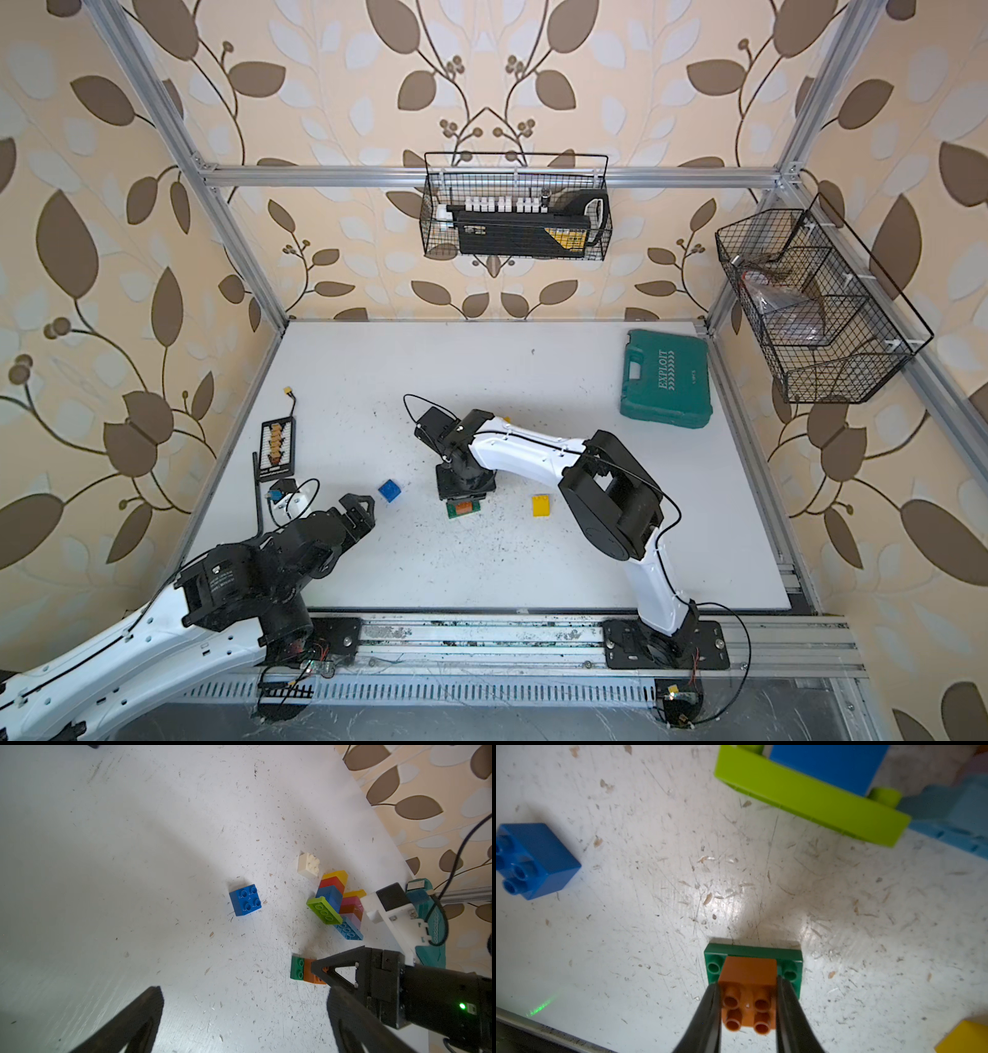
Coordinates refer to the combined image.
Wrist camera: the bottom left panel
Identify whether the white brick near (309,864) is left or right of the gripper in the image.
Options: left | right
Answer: right
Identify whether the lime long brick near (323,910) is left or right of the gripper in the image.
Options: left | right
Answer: right
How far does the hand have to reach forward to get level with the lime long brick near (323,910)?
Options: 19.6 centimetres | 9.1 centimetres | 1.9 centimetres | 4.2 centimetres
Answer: 19.6 centimetres
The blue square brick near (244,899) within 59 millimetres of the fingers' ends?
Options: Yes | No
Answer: No
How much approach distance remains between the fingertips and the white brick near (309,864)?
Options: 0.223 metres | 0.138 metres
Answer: 0.223 metres
